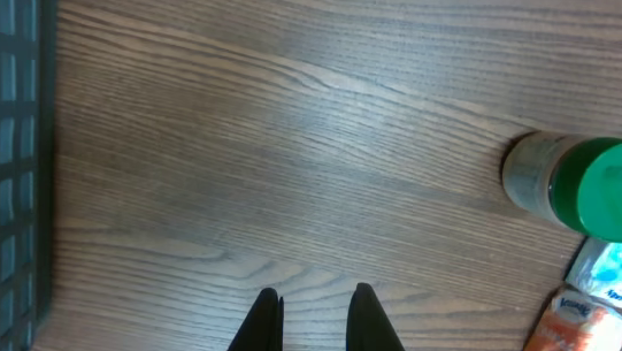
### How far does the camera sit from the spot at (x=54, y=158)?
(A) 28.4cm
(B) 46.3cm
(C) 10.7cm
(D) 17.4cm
(A)

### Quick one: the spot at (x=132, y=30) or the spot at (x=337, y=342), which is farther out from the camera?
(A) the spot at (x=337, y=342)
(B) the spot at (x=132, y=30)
(A)

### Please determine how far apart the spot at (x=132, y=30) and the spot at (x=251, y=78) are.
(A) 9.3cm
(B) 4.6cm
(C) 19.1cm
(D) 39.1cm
(A)

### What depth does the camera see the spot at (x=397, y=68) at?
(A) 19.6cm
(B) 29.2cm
(B)

